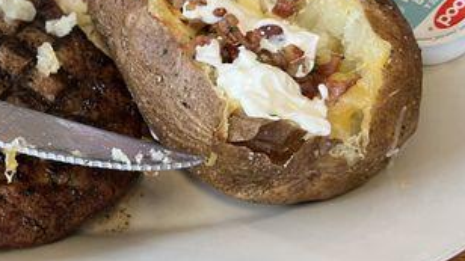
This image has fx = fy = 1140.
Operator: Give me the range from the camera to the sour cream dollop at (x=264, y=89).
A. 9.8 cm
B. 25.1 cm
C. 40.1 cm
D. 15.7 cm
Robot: C.
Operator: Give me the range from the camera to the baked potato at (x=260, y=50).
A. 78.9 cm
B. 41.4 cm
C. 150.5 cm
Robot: B.
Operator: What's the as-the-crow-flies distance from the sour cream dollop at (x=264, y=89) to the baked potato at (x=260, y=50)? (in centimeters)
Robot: 2.0 cm
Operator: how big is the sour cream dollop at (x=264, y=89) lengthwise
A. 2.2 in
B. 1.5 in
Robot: A.
